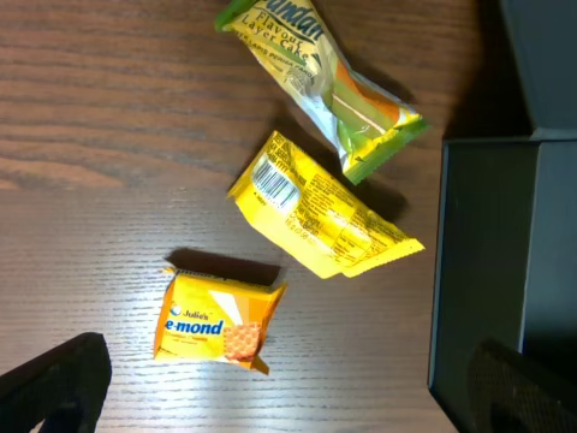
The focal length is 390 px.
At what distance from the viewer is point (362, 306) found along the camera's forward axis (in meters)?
0.27

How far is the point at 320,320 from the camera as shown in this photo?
0.27m

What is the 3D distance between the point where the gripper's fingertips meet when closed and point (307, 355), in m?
0.18

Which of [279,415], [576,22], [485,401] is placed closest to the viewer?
[485,401]

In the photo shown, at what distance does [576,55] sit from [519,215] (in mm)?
82

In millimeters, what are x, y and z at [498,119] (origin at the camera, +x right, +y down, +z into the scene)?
(135, -63, 252)

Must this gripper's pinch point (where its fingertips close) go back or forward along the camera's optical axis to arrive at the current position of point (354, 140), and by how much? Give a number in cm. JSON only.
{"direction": "forward", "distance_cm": 11.7}

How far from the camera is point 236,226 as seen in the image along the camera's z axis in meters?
0.24

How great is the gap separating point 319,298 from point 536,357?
0.17 metres

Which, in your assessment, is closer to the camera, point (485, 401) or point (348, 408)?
point (485, 401)

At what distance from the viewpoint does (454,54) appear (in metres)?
0.24

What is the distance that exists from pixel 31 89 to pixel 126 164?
6.4 cm

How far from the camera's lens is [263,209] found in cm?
21.7

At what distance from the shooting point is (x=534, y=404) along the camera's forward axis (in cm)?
7.0

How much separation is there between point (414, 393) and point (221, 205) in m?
0.20

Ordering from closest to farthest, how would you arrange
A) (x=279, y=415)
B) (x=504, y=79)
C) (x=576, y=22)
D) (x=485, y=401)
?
(x=485, y=401) < (x=576, y=22) < (x=504, y=79) < (x=279, y=415)

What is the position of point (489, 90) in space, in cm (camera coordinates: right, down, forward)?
(12.8, -8.0, 24.7)

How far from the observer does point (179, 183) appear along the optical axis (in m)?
0.23

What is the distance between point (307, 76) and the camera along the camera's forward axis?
0.699 ft

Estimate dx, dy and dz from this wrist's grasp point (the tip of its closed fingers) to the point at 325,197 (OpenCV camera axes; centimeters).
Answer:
(2.2, -4.4, 12.5)

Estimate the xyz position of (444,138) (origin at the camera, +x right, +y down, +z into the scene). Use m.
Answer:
(0.099, -0.050, 0.250)

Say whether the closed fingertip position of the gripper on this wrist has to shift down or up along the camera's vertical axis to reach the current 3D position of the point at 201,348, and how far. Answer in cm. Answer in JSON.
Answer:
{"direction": "down", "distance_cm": 4.4}

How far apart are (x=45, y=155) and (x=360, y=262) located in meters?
0.19

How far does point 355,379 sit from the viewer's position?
27.7 cm

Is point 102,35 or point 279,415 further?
point 279,415

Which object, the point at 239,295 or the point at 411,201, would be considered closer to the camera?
the point at 239,295

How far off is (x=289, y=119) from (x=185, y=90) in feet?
0.20
